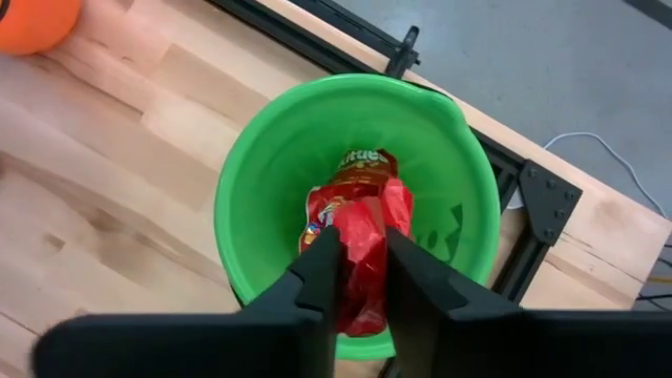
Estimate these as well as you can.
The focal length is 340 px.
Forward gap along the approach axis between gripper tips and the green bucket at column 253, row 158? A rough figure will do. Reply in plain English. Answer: The fingertips would draw level with the green bucket at column 253, row 158 after a forward move of 0.11 meters.
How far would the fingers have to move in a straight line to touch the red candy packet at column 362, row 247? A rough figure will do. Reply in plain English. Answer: Measured from the fingertips, the red candy packet at column 362, row 247 is 0.02 meters away.
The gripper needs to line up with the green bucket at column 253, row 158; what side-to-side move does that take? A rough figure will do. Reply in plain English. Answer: Centering the tool tip on the green bucket at column 253, row 158 calls for a sideways translation of 0.06 meters to the left.
